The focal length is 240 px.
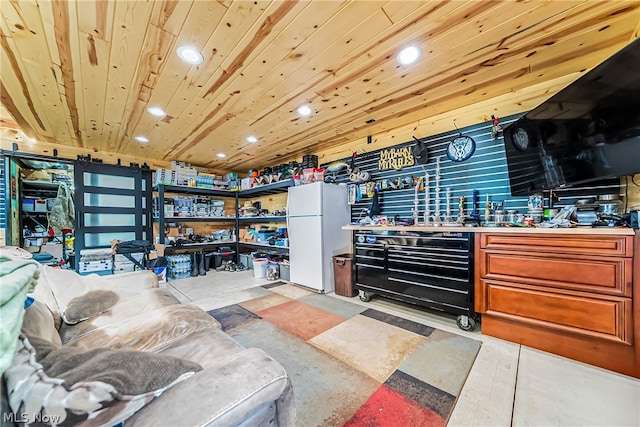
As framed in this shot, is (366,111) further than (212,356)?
Yes

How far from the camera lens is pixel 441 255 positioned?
95.0 inches

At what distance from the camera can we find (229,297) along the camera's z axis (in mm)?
3293

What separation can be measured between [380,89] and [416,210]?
1523 millimetres

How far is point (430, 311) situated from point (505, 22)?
103 inches

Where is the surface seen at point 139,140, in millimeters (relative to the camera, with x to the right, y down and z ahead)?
(-2799, -1132, 3697)

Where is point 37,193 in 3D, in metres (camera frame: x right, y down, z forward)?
(-5.34, -0.38, 4.51)

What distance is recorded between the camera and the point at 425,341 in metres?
2.07

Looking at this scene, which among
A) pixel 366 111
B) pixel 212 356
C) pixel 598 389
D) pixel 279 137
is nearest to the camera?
pixel 212 356

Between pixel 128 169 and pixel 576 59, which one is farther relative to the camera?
pixel 128 169

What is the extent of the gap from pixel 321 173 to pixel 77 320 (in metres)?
3.11

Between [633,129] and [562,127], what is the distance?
1.34ft

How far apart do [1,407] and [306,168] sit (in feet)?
12.8

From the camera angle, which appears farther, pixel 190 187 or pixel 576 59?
pixel 190 187

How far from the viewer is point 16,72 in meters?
1.98

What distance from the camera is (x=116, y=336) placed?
1.27m

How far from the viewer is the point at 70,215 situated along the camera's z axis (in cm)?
428

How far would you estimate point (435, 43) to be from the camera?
5.79 feet

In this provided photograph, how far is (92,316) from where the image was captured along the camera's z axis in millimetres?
1480

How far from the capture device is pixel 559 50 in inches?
72.7

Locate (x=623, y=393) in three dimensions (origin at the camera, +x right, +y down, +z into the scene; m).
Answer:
(1.84, 1.09, 1.44)

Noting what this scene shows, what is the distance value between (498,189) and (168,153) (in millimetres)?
5160

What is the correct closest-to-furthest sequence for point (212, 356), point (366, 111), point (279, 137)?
1. point (212, 356)
2. point (366, 111)
3. point (279, 137)
